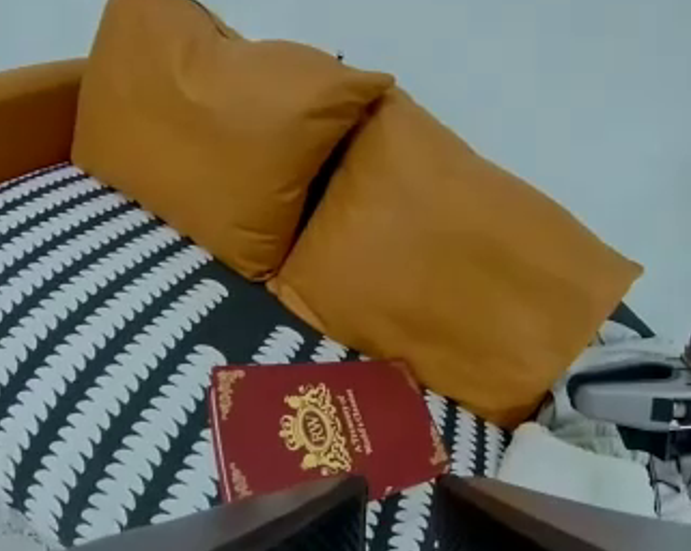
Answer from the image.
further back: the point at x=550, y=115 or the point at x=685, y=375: the point at x=550, y=115
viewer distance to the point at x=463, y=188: 419 millimetres
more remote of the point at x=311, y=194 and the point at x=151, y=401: the point at x=311, y=194
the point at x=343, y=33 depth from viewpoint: 535 millimetres
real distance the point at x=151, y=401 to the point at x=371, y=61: 617 millimetres
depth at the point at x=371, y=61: 541 millimetres
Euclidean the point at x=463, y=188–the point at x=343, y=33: 380 millimetres
